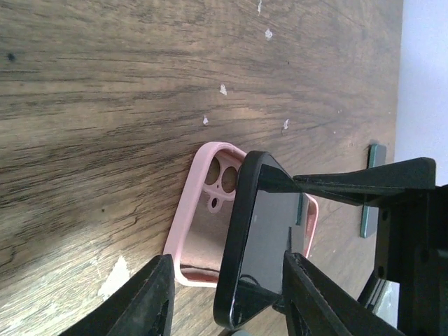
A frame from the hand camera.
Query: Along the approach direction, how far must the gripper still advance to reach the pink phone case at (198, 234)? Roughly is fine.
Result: 5 centimeters.
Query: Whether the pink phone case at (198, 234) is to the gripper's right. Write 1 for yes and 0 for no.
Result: 0
